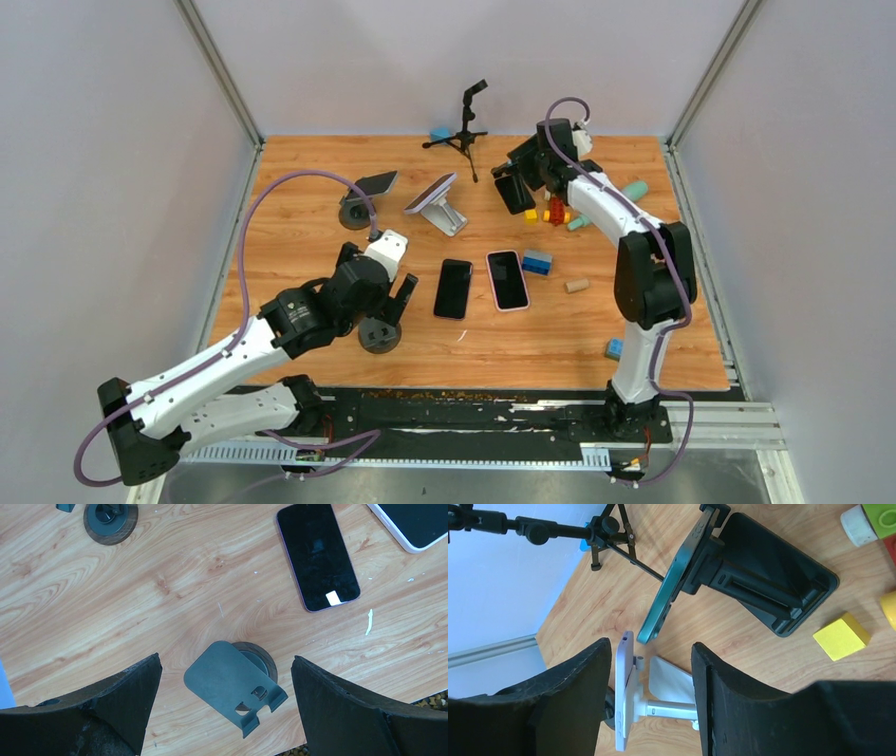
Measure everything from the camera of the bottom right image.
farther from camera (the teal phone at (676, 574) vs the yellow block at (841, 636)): yellow block
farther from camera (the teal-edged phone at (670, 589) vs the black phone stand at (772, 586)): black phone stand
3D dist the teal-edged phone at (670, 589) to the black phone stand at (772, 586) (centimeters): 9.2
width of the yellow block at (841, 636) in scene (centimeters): 3.1
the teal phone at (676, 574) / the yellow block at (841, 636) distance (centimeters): 13.4
